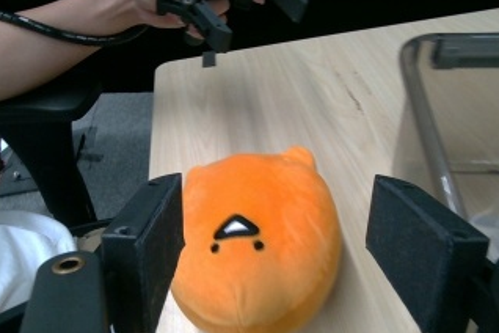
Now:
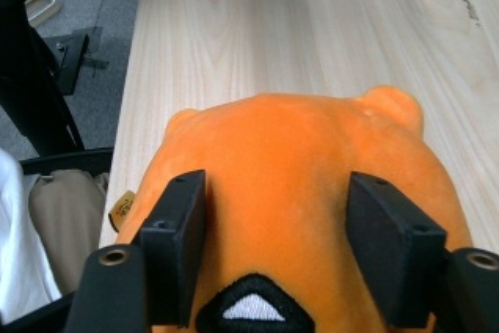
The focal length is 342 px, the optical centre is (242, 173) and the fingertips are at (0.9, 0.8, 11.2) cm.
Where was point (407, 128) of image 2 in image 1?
[307, 166]
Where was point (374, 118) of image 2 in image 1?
[289, 162]
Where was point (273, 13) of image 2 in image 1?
[240, 114]
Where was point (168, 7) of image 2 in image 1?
[173, 114]
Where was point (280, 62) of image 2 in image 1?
[246, 143]
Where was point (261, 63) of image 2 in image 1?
[235, 144]
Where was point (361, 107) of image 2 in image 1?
[283, 157]
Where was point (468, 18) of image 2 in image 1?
[356, 110]
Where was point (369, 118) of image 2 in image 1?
[287, 162]
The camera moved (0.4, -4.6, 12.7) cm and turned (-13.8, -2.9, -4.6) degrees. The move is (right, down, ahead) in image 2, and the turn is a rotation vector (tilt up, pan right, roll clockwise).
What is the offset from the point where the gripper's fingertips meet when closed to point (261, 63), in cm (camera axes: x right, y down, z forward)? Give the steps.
Match in image 1: (235, 144)
Lens distortion: small
Corrected for the turn = (235, 144) rotated by (13.8, 2.9, 4.6) degrees = (258, 58)
Parallax in y = 58 - 63 = -5 px, too small to triangulate
Depth ≈ 25.1 cm
Right of the camera = (x - centre x) · depth / focal length = (261 - 242) · 25.1 / 342 = 1.4 cm
Down from the camera = (y - centre y) · depth / focal length = (63 - 173) · 25.1 / 342 = -8.1 cm
From the fingertips = (right, down, depth) - fingertips = (1.4, -8.1, 25.1) - (0.9, 0.8, 11.2) = (0.5, -8.9, 13.9) cm
Is that point where the fingertips would close? no
